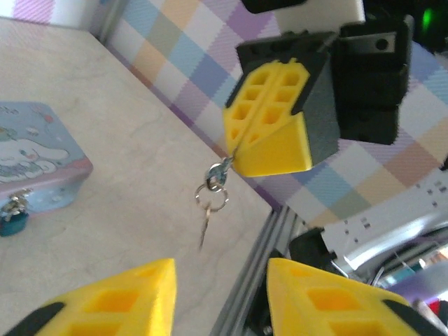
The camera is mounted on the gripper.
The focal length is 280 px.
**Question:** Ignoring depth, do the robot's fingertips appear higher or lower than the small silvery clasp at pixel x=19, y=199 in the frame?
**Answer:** lower

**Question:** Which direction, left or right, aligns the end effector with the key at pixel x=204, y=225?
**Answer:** left

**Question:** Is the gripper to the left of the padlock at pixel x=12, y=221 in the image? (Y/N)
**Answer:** N

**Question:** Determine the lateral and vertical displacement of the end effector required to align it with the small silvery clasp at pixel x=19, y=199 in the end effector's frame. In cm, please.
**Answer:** 21.4 left; 8.4 down

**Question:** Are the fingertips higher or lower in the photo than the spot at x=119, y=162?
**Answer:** lower

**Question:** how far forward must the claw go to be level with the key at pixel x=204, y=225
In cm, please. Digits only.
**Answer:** 34.1

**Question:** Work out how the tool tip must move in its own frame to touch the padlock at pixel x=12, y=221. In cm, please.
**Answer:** 22.6 left; 10.9 down; 17.3 forward

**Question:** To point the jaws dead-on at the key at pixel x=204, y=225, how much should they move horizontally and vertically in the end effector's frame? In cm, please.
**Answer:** 2.8 left; 24.3 down

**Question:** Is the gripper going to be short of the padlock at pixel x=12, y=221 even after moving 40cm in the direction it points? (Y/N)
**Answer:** N

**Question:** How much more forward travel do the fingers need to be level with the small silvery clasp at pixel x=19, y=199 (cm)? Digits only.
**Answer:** 17.8

